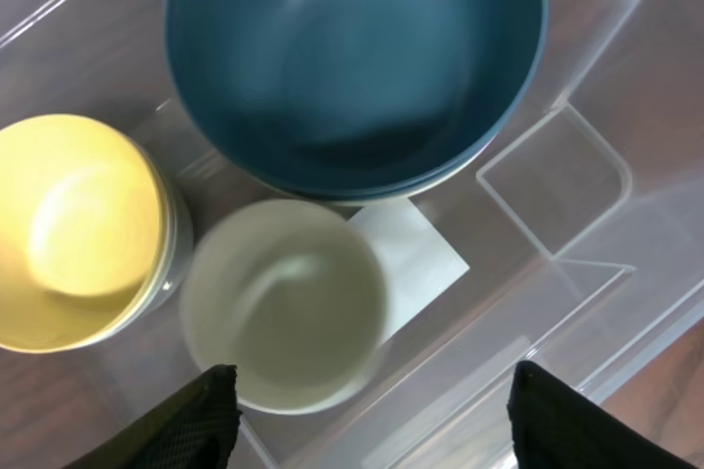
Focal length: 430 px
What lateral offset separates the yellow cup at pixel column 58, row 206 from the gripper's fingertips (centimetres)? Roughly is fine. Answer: 19 cm left.
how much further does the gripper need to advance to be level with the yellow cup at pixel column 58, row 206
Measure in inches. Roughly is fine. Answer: 7 in.
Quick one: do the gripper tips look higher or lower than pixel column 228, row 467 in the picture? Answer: Higher.
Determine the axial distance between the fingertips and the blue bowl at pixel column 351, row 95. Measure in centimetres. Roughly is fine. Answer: 19 cm.
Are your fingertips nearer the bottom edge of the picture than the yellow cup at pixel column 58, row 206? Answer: Yes.
